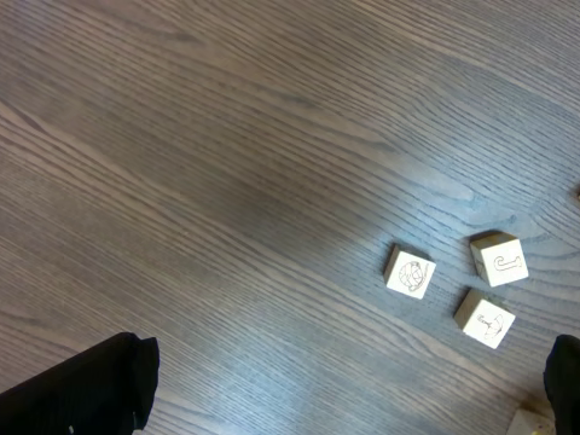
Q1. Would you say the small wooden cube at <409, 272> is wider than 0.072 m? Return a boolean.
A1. false

